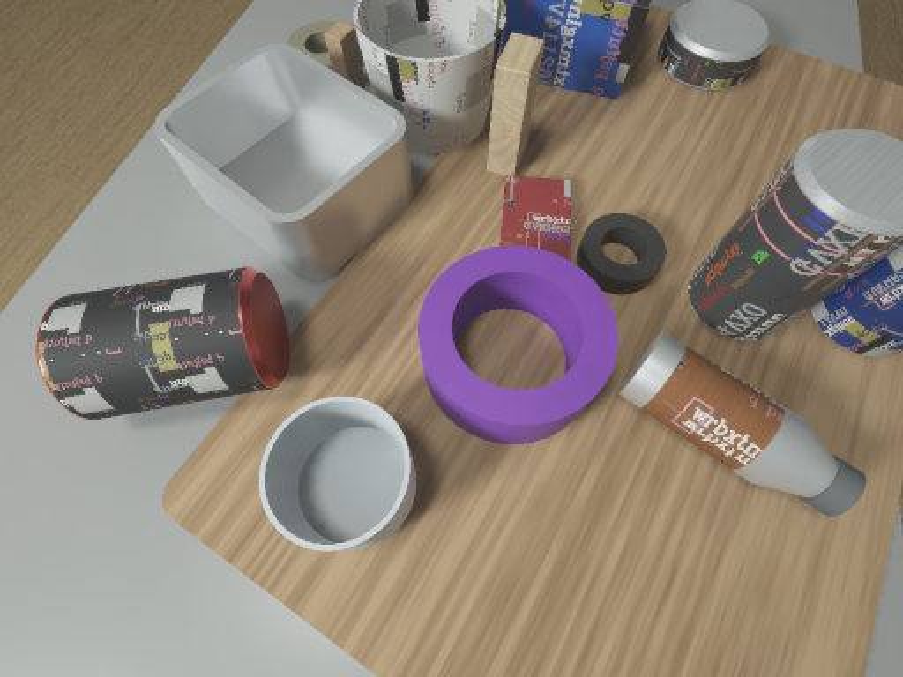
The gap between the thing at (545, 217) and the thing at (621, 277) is 0.6 cm.
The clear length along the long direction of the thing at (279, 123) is 13.2 cm.
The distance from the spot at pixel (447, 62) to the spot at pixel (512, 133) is 6.5 cm.
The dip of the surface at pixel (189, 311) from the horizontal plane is 5°.
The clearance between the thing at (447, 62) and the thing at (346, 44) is 2.5 cm.
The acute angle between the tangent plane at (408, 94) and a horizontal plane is 84°.
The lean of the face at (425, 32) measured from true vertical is 7°.
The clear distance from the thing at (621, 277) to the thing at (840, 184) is 2.3 cm.
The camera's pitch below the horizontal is 65°.
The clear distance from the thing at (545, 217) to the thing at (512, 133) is 0.7 cm.
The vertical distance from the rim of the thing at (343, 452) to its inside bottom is 5.2 cm.
